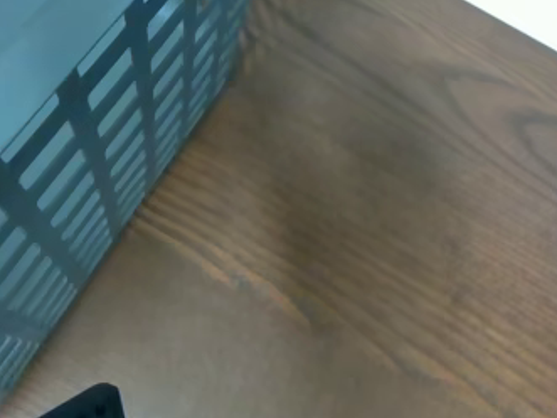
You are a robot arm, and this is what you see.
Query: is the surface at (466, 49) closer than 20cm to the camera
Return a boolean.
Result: false
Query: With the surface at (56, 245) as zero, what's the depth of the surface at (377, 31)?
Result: Close to 24.4cm.
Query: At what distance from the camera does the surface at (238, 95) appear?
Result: It's 45.6cm away.
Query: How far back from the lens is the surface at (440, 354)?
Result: 39.9cm or so.
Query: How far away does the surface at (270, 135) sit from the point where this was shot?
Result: It's 44.6cm away.
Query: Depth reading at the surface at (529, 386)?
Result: The surface at (529, 386) sits about 39.7cm away.
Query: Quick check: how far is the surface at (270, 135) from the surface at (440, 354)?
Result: Somewhere around 21.7cm.
